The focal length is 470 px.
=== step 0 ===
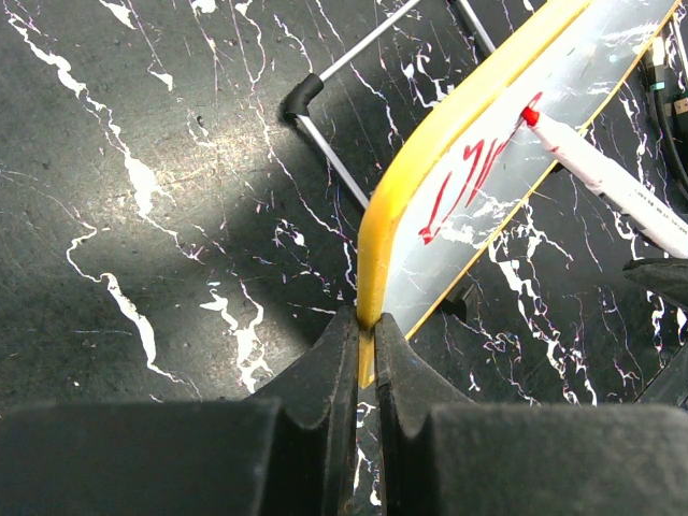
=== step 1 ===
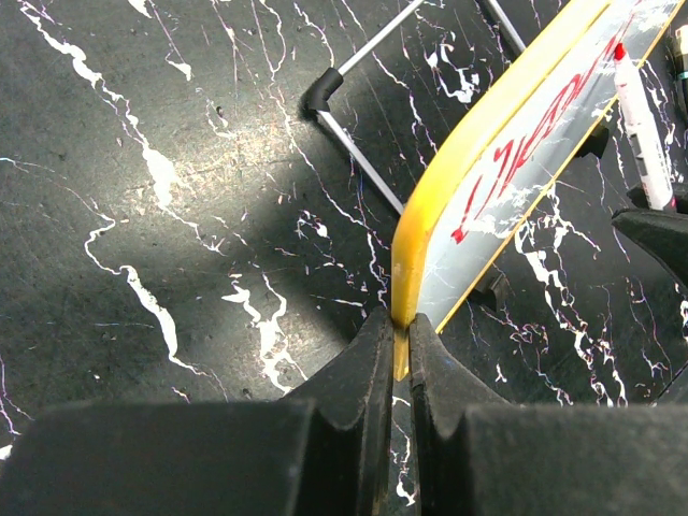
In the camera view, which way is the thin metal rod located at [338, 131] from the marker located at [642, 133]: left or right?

Left

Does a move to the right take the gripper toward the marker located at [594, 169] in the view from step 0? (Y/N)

Y

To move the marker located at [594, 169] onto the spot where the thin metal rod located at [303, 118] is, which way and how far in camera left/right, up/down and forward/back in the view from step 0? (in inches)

Left: 3.9 inches, then up: 2.1 inches, then forward: 5.1 inches

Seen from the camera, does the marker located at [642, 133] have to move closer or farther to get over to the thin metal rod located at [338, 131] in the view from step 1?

Farther

